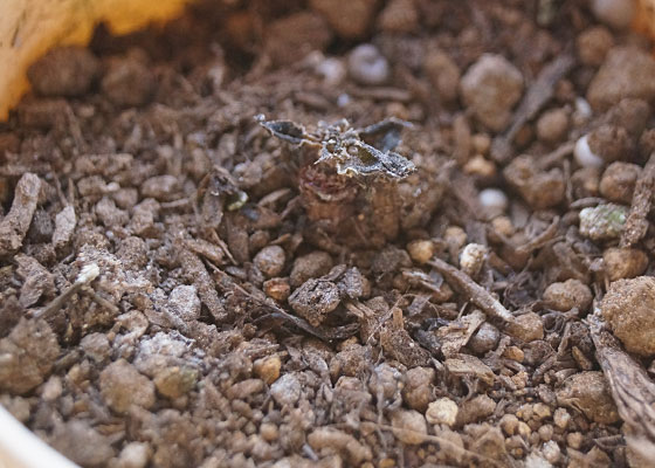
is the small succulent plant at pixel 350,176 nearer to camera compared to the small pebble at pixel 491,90 yes
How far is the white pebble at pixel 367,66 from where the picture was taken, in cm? 15.1 centimeters
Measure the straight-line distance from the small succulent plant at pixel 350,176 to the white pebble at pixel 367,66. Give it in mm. 33 millimeters
